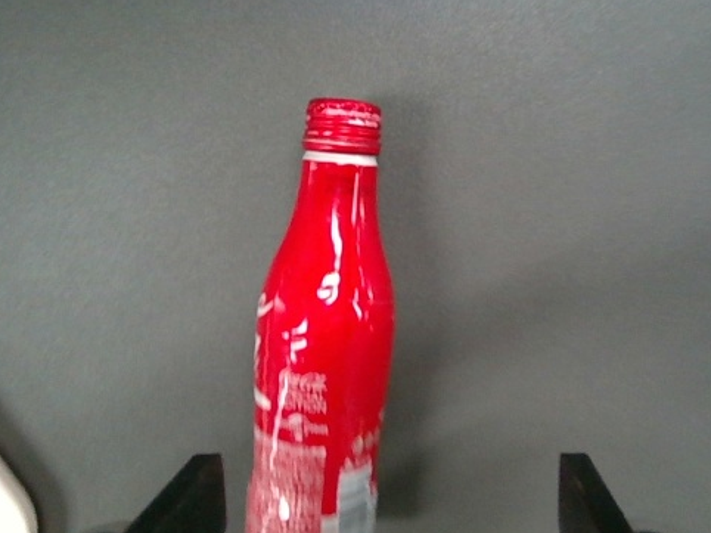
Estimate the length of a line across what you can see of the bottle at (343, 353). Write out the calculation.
Real span ≈ 4.9 cm
Edges: (256, 348), (392, 356)
Span in the image = √((392 − 256)² + (356 − 348)²) = 136 px
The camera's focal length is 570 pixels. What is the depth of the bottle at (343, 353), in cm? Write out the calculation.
Distance = focal length × real span / span in the image = 570 × 4.9 / 136 = 20.5 cm
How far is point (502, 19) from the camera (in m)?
0.226
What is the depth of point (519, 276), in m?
0.243
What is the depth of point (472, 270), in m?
0.242
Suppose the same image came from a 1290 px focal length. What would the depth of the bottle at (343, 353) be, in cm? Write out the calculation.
Distance = focal length × real span / span in the image = 1290 × 4.9 / 136 = 46.5 cm
